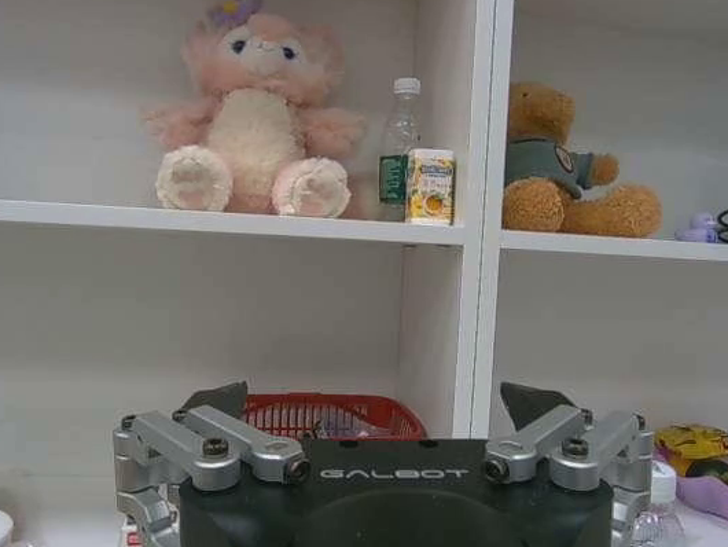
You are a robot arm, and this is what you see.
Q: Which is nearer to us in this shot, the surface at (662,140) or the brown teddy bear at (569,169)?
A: the brown teddy bear at (569,169)
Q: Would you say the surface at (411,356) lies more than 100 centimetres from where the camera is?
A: no
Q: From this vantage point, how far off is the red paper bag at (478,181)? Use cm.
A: not in view
